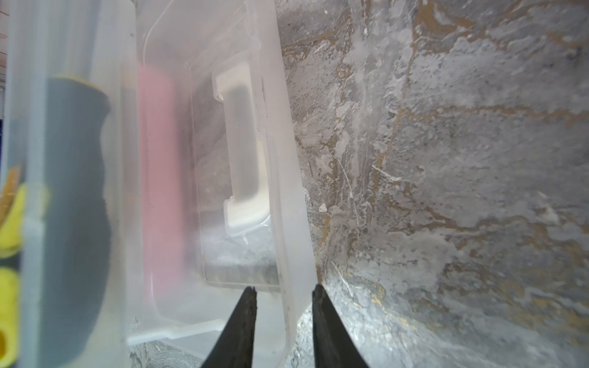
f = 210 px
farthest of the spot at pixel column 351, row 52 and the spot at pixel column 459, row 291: spot at pixel column 351, row 52
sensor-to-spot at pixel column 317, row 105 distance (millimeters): 153
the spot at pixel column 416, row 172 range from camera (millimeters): 115
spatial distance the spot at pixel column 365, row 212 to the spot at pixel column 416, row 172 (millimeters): 35
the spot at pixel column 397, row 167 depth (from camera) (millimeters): 121
